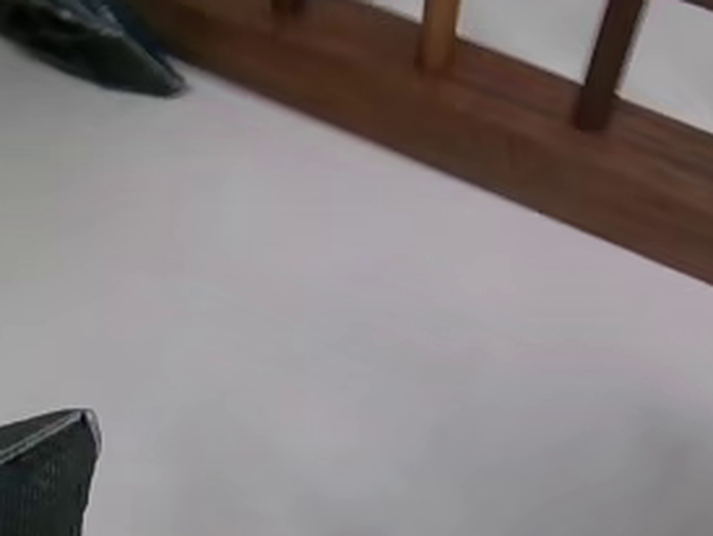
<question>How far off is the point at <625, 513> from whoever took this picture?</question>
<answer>about 17.8 centimeters</answer>
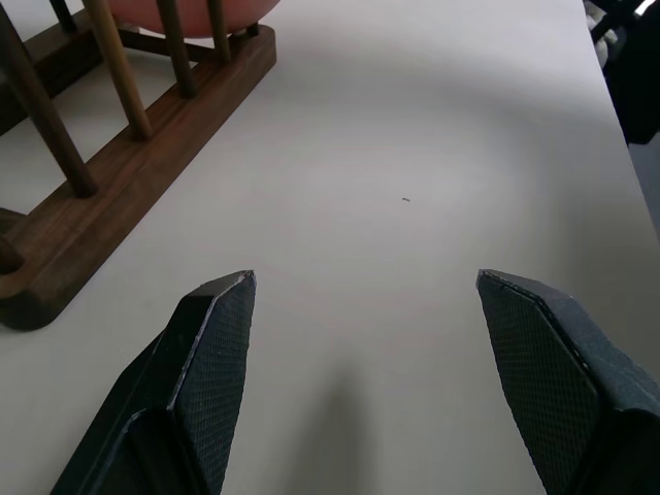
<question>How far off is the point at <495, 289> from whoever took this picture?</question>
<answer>about 9.4 centimeters</answer>
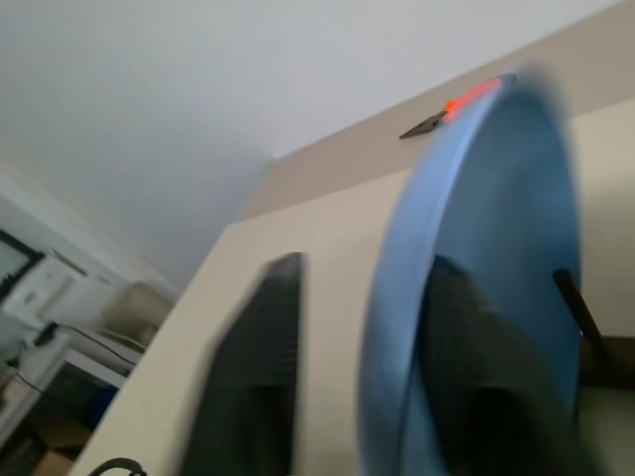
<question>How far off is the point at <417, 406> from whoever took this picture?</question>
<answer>about 7.2 centimeters</answer>
